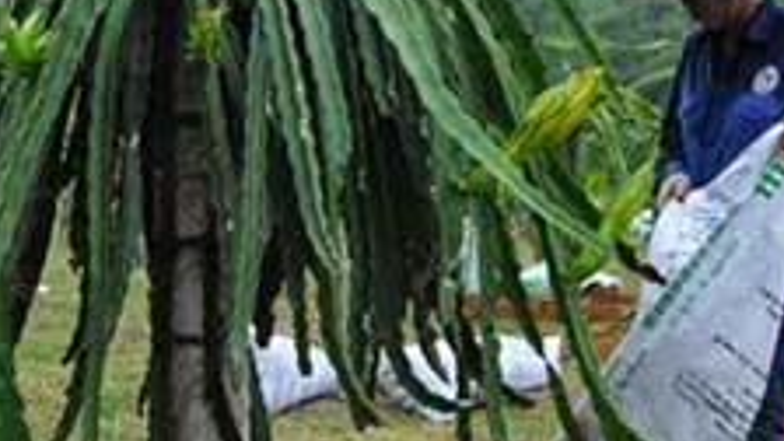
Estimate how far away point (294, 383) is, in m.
6.680
